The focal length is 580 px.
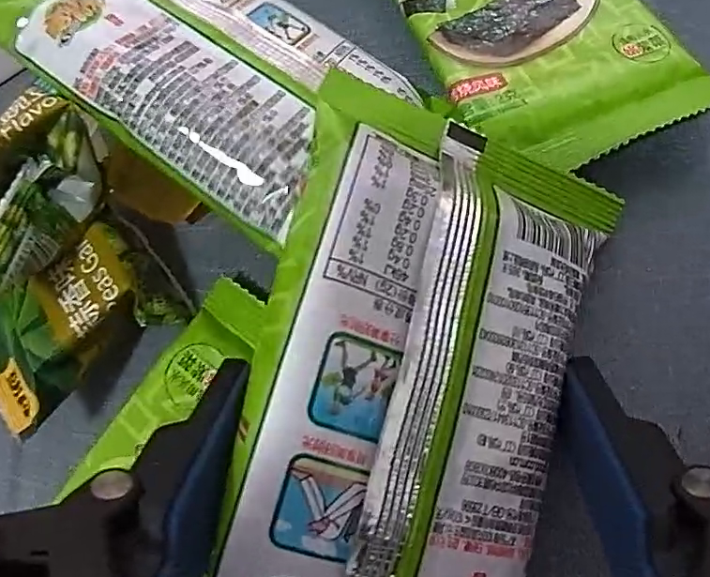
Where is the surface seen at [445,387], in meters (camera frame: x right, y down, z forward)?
(0.016, 0.018, 0.102)

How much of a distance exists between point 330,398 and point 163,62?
8.8 cm

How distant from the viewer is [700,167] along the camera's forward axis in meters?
0.138

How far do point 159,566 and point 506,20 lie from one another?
16.2cm

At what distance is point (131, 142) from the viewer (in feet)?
0.413

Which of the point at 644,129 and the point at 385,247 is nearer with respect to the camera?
the point at 385,247

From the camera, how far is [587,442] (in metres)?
0.097

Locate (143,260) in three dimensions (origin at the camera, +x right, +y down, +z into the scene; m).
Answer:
(-0.058, -0.007, 0.151)

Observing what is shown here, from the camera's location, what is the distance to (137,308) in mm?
146

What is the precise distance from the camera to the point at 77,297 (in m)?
0.138

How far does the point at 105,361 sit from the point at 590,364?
13.2cm

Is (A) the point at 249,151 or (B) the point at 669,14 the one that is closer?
(A) the point at 249,151

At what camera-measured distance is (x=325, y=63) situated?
14.0 cm

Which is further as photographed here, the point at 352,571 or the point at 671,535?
the point at 352,571

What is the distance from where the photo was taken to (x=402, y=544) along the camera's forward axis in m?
0.094

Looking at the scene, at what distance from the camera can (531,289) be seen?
0.366 feet

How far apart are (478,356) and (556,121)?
0.229 feet

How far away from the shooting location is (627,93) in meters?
0.135

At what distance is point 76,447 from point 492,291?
0.127 m

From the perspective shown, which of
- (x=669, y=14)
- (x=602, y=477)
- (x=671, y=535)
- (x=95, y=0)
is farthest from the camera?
(x=669, y=14)

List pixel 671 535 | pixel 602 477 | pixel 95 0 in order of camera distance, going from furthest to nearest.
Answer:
pixel 95 0 → pixel 602 477 → pixel 671 535

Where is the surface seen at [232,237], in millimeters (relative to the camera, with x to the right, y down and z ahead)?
(-36, -14, 167)

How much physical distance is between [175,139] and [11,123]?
4.5 centimetres
